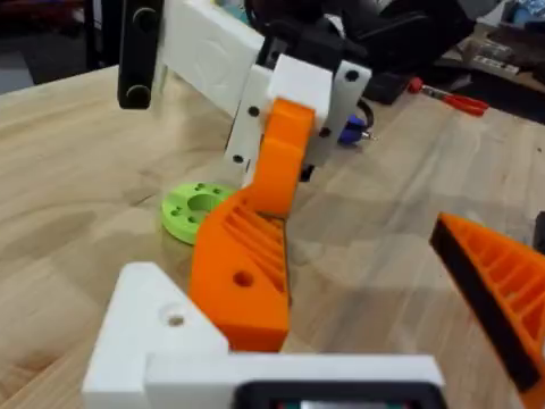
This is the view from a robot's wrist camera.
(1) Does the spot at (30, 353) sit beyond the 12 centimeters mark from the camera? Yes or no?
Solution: Yes.
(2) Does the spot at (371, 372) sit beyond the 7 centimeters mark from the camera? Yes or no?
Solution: Yes.
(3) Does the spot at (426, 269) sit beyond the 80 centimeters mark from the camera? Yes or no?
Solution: No.
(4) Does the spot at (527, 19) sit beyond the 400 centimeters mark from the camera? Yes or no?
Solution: No.
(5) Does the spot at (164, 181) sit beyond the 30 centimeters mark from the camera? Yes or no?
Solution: Yes.
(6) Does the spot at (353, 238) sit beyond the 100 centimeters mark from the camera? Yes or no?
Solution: No.
